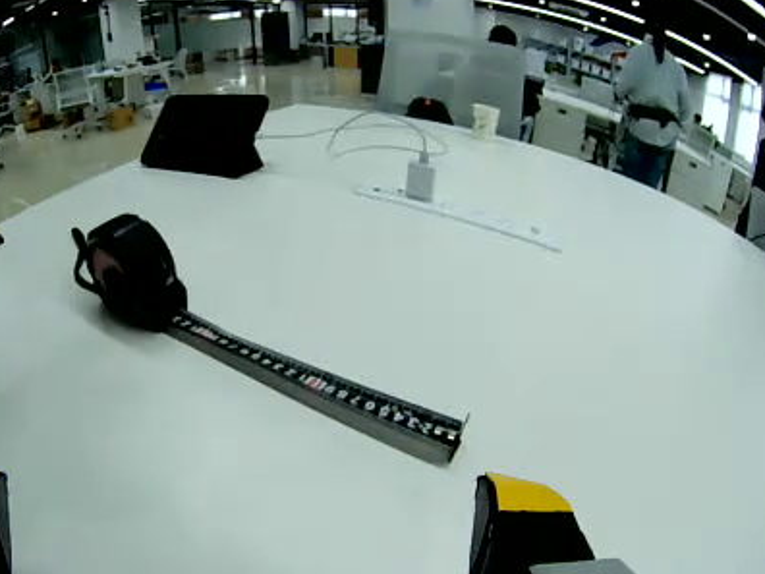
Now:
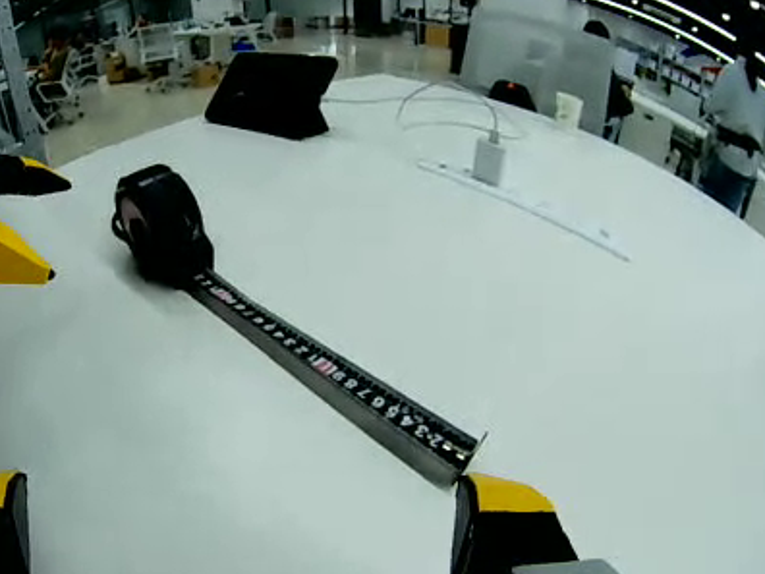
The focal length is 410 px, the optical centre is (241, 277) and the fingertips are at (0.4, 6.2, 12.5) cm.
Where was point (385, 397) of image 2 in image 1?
[375, 400]
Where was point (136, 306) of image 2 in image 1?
[115, 351]
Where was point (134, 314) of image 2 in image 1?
[114, 359]
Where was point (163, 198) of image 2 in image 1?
[138, 246]
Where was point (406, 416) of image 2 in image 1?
[397, 413]
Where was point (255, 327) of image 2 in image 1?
[242, 358]
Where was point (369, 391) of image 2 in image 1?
[360, 397]
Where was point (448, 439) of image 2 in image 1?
[437, 425]
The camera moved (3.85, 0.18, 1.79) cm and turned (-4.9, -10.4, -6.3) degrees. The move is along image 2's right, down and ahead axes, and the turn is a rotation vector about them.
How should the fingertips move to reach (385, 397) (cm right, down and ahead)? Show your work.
Match in image 1: (375, 400)
Lens distortion: small
With the camera's turn undone = (375, 400) rotated by (4.9, 10.4, 6.3) degrees = (445, 389)
Disparity in x = 445 − 385 = 60 px
Pixels from centre = 445 − 241 = 204 px
Depth = (focal length × move right − pixels from centre × move ahead) ÷ disparity = (410 × 3.85 − 204 × 1.79) ÷ 60 = (1578.5 − 365.16) ÷ 60 = 1213.34 ÷ 60 = 20.2 cm
Right of the camera ≈ 7.7 cm
Down from the camera ≈ 6.4 cm
From the fingertips = (right, down, depth) − fingertips = (7.7, 6.4, 20.2) − (0.4, 6.2, 12.5) = (7.3, 0.2, 7.7) cm
Would closing now pinch that exact spot? no
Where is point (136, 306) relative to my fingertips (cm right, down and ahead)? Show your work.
Match in image 1: (115, 351)
Lens distortion: small
With the camera's turn undone = (115, 351) rotated by (4.9, 10.4, 6.3) degrees = (189, 304)
Disparity in x = 189 − 136 = 53 px
Pixels from centre = 189 − 241 = -52 px
Depth = (focal length × move right − pixels from centre × move ahead) ÷ disparity = (410 × 3.85 − (-52) × 1.79) ÷ 53 = (1578.5 − (-93.08)) ÷ 53 = 1671.58 ÷ 53 = 31.5 cm
Right of the camera ≈ -8.3 cm
Down from the camera ≈ 2.3 cm
From the fingertips = (right, down, depth) − fingertips = (-8.3, 2.3, 31.5) − (0.4, 6.2, 12.5) = (-8.7, -3.9, 19.0) cm
Would closing now pinch that exact spot? no
